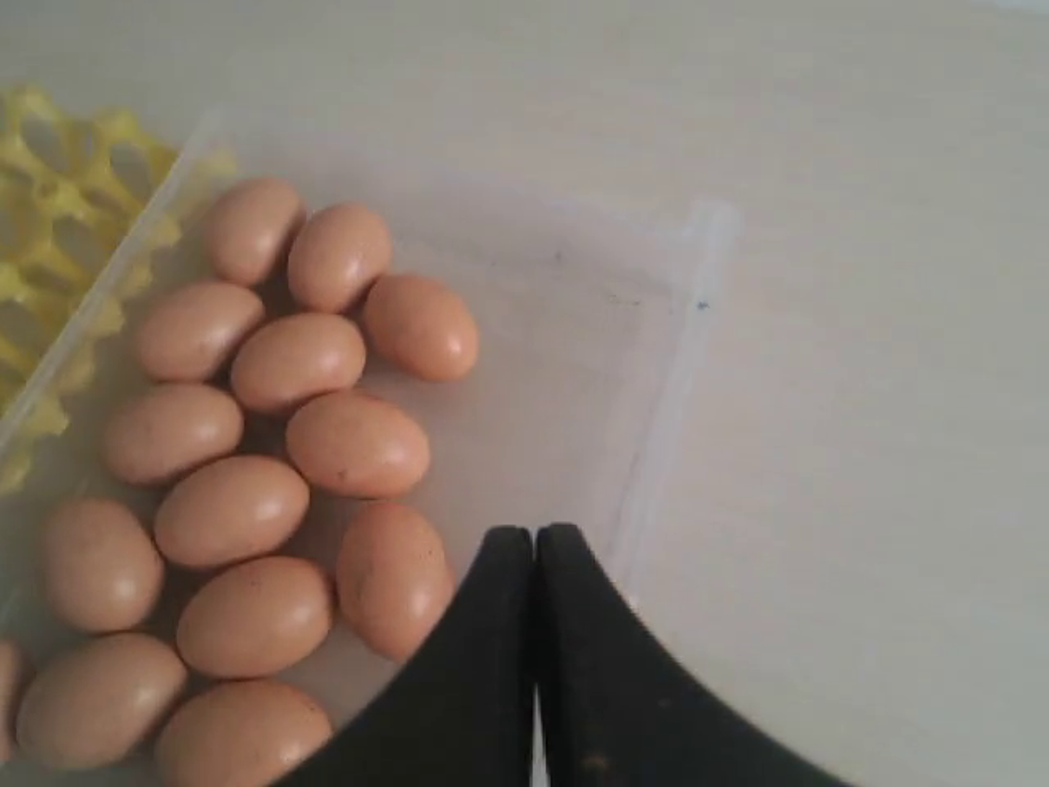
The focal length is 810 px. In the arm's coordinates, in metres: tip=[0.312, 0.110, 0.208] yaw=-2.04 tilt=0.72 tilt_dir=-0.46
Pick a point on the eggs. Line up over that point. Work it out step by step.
Eggs: at (295, 359)
Spot straight below the gripper: (516, 640)
Error right in the picture ~ -0.093 m
Error up in the picture ~ 0.106 m
Picture right, in the arm's axes = (cos(yaw), sin(yaw)) = (cos(-2.04), sin(-2.04)) = (-0.452, -0.892)
Picture up, in the arm's axes = (-sin(yaw), cos(yaw)) = (0.892, -0.452)
Move = error right * picture right + error up * picture up = -0.093 * (-0.452, -0.892) + 0.106 * (0.892, -0.452) = (0.137, 0.035) m
Target = tip + move = (0.312, 0.110) + (0.137, 0.035) = (0.449, 0.145) m
Length of the move = sqrt(0.137**2 + 0.035**2) = 0.141 m
Lined up to begin with (within 0.02 m)? 0.141 >= 0.02, so no
